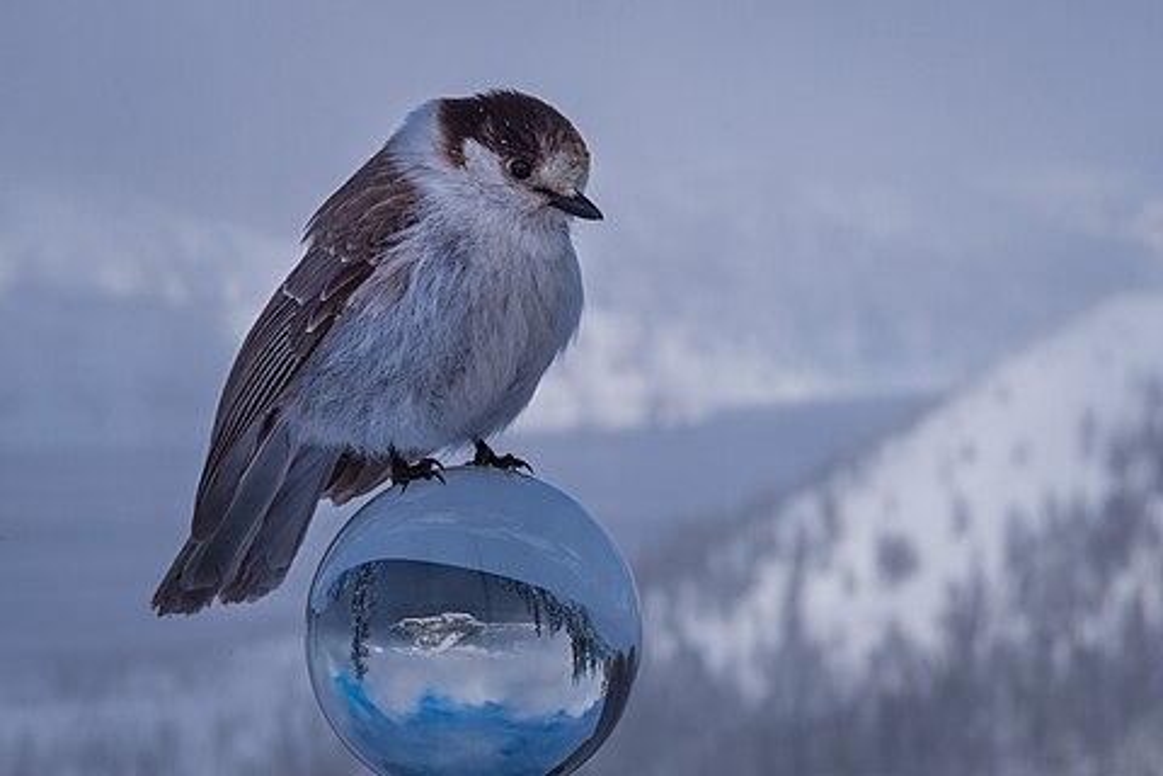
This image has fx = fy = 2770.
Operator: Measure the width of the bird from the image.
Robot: 0.105 m
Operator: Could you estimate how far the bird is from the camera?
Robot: 0.947 m
